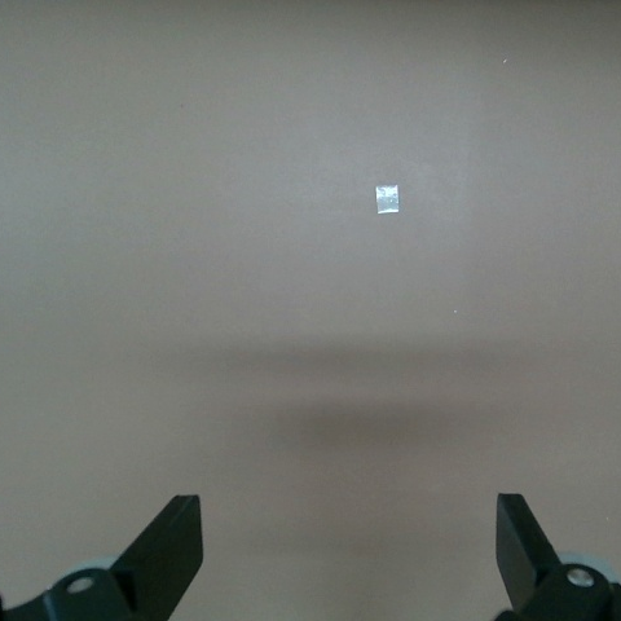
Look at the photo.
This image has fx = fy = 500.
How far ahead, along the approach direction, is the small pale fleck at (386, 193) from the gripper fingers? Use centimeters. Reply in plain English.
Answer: The along-axis distance from the fingertips to the small pale fleck at (386, 193) works out to 41.2 cm.
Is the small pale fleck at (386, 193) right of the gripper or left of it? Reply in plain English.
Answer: Relative to the gripper, the small pale fleck at (386, 193) is on the right.
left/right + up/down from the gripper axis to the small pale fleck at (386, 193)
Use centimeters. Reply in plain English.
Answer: The alignment correction needed for the small pale fleck at (386, 193) in the gripper's frame is 1.6 cm to the right and 16.4 cm up.
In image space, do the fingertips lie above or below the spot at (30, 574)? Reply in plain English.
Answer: In the picture, the fingertips are above the spot at (30, 574).
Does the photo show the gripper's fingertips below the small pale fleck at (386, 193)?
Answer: Yes.
